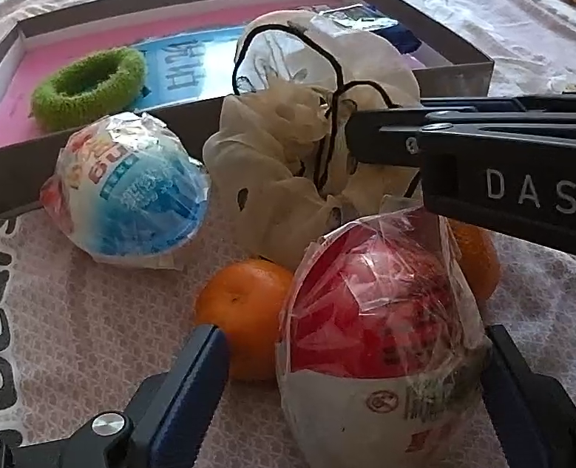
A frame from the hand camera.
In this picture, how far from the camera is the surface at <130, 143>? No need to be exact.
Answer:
14 cm
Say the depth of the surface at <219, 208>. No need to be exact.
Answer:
18 cm
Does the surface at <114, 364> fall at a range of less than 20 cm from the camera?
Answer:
yep
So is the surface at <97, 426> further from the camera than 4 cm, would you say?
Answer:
yep
